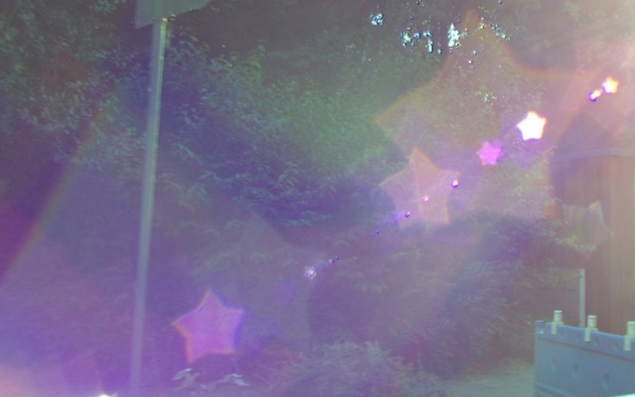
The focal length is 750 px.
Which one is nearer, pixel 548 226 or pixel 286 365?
pixel 286 365

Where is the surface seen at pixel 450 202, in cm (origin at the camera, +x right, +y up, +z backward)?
(167, -5, -924)

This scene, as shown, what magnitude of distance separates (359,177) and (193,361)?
8.56ft

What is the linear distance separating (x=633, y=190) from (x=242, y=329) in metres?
6.58

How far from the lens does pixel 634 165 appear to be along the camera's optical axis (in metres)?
11.2

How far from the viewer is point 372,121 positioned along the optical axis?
978 centimetres

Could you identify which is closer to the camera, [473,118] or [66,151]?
[66,151]

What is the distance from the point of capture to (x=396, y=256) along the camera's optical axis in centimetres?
867

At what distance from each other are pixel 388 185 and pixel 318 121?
1.18 meters

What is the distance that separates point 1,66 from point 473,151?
17.5 ft

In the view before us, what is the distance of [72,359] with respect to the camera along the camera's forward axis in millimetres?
7493

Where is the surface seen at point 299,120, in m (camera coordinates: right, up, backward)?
(-0.21, 0.88, -8.94)

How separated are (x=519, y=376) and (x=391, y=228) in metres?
2.16

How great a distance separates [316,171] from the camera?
8.38 meters

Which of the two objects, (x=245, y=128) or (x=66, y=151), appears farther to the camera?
(x=245, y=128)

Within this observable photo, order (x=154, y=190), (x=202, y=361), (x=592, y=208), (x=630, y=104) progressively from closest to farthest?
(x=202, y=361) → (x=154, y=190) → (x=592, y=208) → (x=630, y=104)

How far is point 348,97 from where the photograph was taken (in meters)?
9.65

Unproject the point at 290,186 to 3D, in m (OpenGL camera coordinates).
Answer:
(-0.27, 0.12, -7.99)

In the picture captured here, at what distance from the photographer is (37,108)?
6.71 meters

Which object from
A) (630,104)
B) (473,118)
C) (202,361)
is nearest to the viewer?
(202,361)

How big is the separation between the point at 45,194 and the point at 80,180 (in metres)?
0.44

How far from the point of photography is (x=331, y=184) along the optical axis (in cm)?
828

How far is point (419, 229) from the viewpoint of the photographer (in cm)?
859
